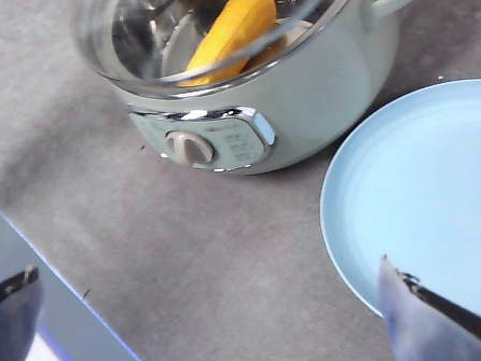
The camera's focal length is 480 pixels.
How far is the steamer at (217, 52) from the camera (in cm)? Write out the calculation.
Physical size ~ 24.8 cm
Opposite edges: (81, 52), (395, 52)
Size in pixels = 395 - 81 = 314 px
Distance from the camera = focal length * physical size / size in pixels = 480 * 24.8 / 314 = 37.9 cm
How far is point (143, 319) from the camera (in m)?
0.427
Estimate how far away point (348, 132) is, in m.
0.421
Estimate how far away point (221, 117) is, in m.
0.331
